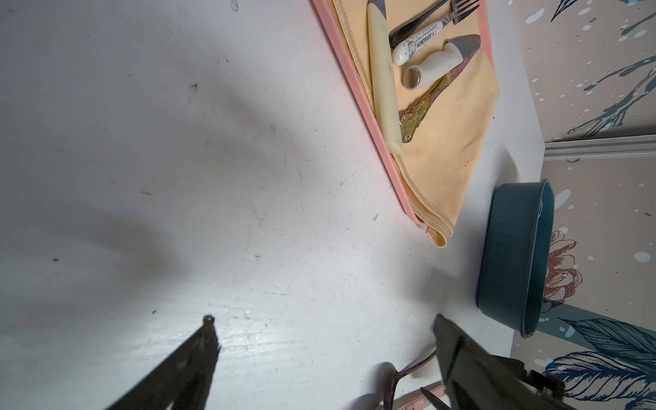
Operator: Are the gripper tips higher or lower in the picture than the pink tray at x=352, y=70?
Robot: Lower
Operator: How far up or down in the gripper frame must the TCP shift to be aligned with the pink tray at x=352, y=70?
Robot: 9.2 centimeters up
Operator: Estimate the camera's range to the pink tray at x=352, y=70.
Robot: Roughly 16.6 centimeters
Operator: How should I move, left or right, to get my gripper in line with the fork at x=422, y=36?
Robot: Right
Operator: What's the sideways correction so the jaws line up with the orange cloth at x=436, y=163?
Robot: 12.0 centimeters to the right
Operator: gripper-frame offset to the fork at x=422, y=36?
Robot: 8.5 centimeters to the right, then 11.8 centimeters up, then 18.1 centimeters forward
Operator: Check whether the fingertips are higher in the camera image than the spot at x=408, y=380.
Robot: Yes
